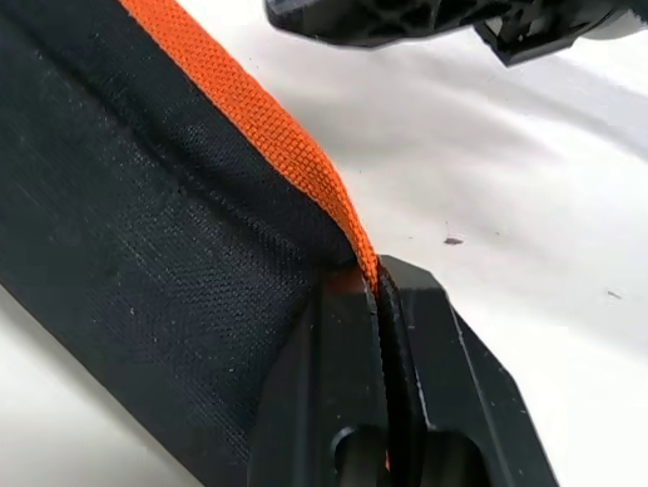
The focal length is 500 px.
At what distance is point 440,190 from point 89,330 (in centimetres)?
12.6

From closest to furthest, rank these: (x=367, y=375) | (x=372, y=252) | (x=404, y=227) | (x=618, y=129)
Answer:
(x=367, y=375), (x=372, y=252), (x=404, y=227), (x=618, y=129)

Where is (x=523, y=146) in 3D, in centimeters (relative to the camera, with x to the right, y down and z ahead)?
(8.3, -4.1, 20.3)

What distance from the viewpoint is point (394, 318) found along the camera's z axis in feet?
0.236

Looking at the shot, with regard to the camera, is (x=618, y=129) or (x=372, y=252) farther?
(x=618, y=129)

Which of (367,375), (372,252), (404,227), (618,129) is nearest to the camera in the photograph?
(367,375)

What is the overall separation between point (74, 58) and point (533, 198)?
159 millimetres

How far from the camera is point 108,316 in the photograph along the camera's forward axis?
3.91 inches

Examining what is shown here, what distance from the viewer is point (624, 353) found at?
155 millimetres

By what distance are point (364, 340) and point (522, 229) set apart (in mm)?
129

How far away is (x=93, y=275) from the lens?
0.101 metres

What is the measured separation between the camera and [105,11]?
0.350ft

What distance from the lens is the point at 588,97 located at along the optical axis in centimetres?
23.5

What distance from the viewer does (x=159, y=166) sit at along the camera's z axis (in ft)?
0.342

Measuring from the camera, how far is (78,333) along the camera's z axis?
102 millimetres

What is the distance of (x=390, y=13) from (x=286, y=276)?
0.072 metres

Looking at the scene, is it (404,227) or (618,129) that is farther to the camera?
(618,129)

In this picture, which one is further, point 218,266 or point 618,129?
point 618,129

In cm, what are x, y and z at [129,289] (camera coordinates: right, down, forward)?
(-3.9, 0.9, 9.9)

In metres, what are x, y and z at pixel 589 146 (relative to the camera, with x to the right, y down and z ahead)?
(0.117, -0.043, 0.214)

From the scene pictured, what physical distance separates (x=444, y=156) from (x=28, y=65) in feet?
0.458

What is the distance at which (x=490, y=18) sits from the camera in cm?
13.3

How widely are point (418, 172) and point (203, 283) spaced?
0.109m
